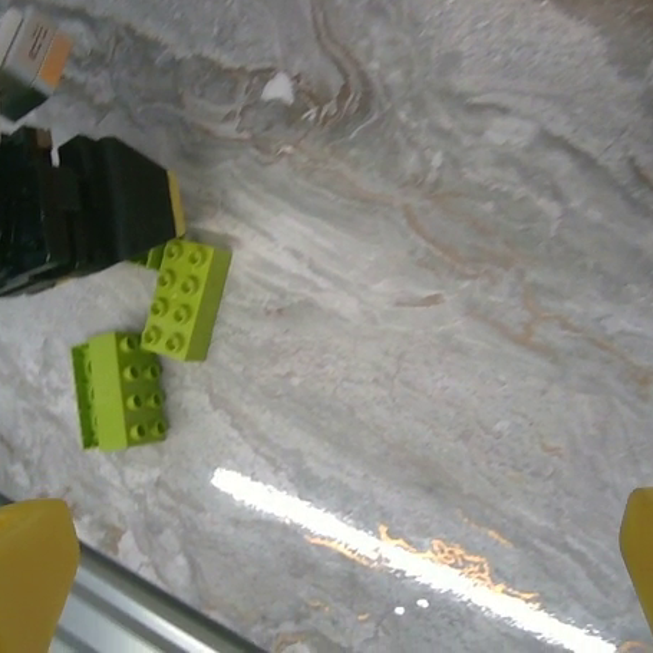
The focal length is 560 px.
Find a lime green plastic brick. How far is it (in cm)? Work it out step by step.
Pixel: (194, 269)
Edge pixels: (172, 356), (199, 244)
Size in pixels = √((199 − 172)² + (356 − 244)²) = 115 px
True size ≈ 6.2 cm
Depth = focal length × true size ÷ size in pixels = 560 × 6.2 ÷ 115 = 30.2 cm
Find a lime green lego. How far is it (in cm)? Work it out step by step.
Pixel: (118, 376)
Edge pixels: (112, 334), (126, 446)
Size in pixels = √((126 − 112)² + (446 − 334)²) = 113 px
True size ≈ 6.1 cm
Depth = focal length × true size ÷ size in pixels = 560 × 6.1 ÷ 113 = 30.2 cm
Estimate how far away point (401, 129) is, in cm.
28.9
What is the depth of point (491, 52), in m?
0.276
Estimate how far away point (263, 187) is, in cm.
31.6
